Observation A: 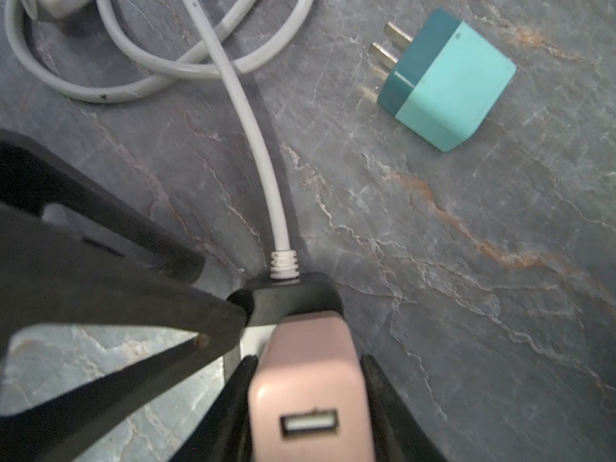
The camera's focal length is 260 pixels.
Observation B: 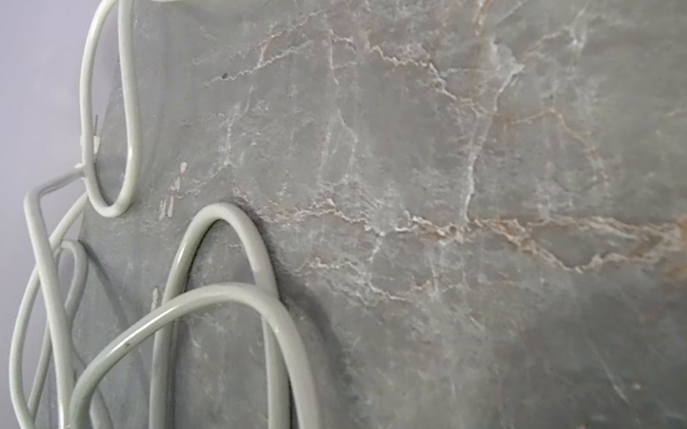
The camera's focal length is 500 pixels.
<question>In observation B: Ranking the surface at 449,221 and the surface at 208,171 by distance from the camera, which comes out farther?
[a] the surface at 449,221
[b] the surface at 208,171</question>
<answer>[b] the surface at 208,171</answer>
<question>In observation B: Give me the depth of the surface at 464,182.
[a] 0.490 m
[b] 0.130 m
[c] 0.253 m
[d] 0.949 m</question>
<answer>[b] 0.130 m</answer>
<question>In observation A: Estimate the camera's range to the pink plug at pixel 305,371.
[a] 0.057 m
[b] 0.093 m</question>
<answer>[a] 0.057 m</answer>
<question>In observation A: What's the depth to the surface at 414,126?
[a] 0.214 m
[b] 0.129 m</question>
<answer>[b] 0.129 m</answer>
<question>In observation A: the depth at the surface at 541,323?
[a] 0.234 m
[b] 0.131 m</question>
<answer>[b] 0.131 m</answer>
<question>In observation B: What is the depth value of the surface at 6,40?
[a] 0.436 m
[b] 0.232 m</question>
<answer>[a] 0.436 m</answer>
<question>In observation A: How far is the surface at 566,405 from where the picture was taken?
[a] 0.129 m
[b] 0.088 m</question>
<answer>[a] 0.129 m</answer>
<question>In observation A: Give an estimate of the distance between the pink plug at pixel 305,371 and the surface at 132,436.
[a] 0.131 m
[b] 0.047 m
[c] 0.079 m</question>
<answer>[a] 0.131 m</answer>
